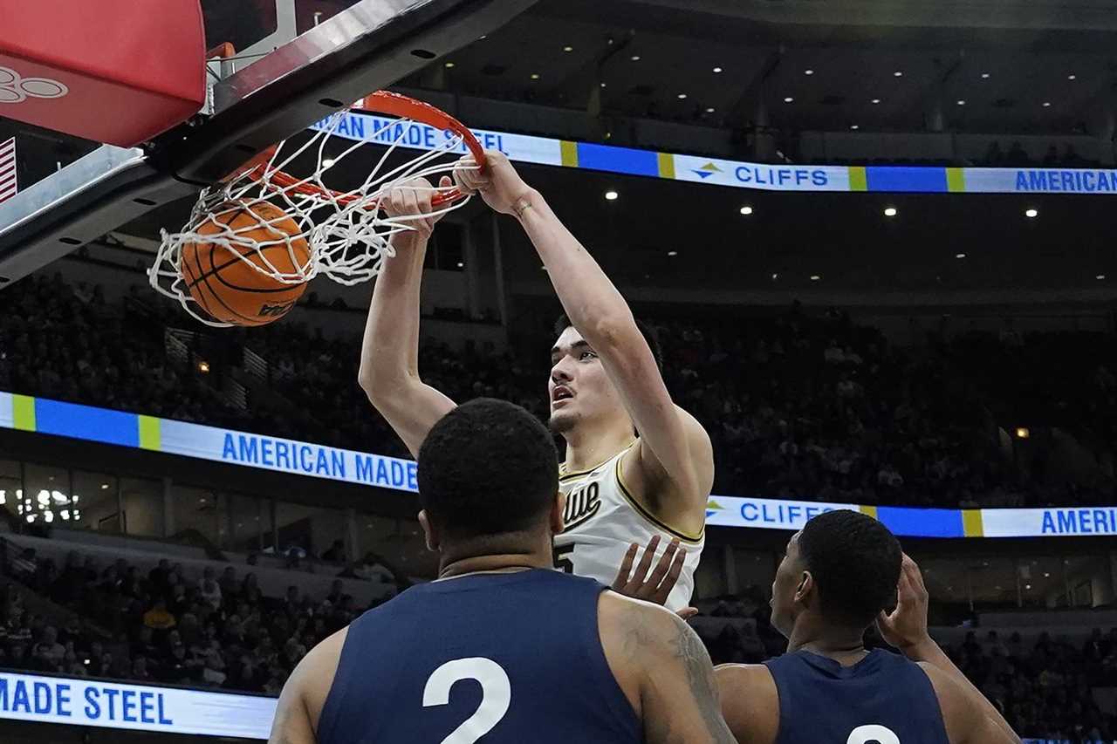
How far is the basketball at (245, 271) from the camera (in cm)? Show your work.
Edges: (179, 262), (309, 262)
True span ≈ 30.6 cm
Span in pixels = 309 - 179 = 130 px
Focal length ≈ 1650 px
Depth = focal length * true span / span in pixels = 1650 * 30.6 / 130 = 388.4 cm
